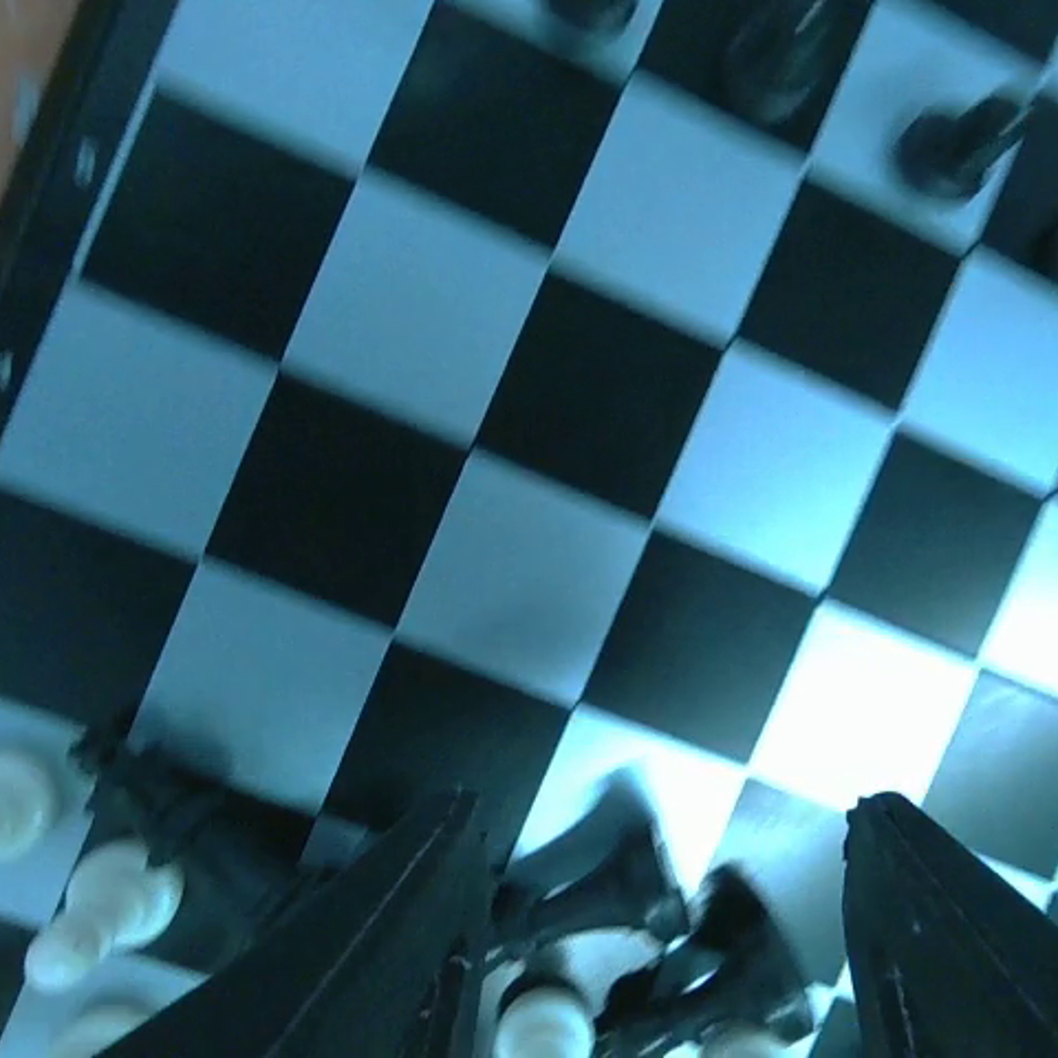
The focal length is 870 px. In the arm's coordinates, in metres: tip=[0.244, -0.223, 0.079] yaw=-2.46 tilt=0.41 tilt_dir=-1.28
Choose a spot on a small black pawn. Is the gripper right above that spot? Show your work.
Small black pawn: at (944, 153)
Spot straight below the gripper: (620, 726)
Offset right in the image ≈ 0.052 m
Offset up in the image ≈ 0.093 m
Image right, in the arm's axes = (cos(yaw), sin(yaw)) = (cos(-2.46), sin(-2.46)) = (-0.777, -0.630)
Image up, in the arm's axes = (-sin(yaw), cos(yaw)) = (0.630, -0.777)
Move = offset right × image right + offset up × image up = 0.052 × (-0.777, -0.630) + 0.093 × (0.630, -0.777) = (0.018, -0.105) m
Target = tip + move = (0.244, -0.223) + (0.018, -0.105) = (0.262, -0.328) m
Distance to move = √(0.018² + (-0.105)²) = 0.107 m
Lined up (within 0.02 m)? 0.107 ≥ 0.02, so no
